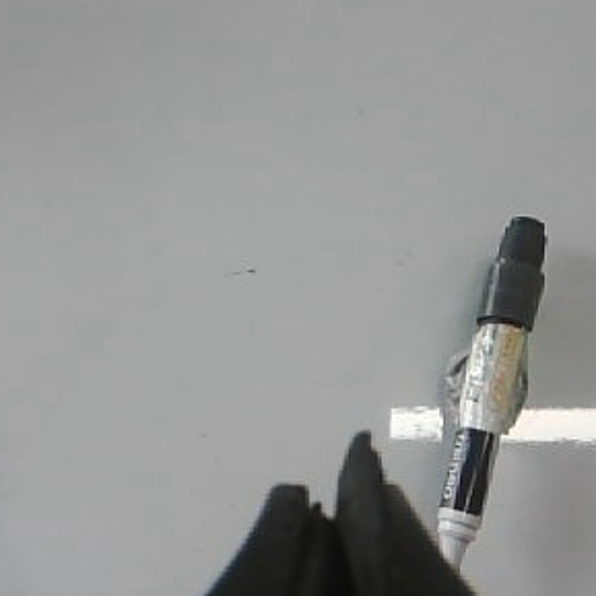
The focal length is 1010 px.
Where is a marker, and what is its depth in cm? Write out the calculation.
Pixel: (495, 366)
Endpoints: (463, 387), (518, 398)
Span in pixels = √((518 - 463)² + (398 - 387)²) = 56 px
Real span ≈ 1.9 cm
Distance from the camera = focal length × real span / span in pixels = 1010 × 1.9 / 56 = 34.3 cm
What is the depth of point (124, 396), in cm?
36.6
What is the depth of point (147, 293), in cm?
37.3
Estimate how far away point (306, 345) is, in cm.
37.2
